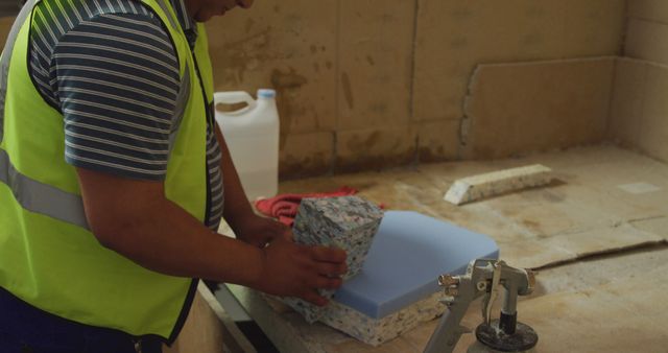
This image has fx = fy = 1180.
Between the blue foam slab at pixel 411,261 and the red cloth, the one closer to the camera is the blue foam slab.
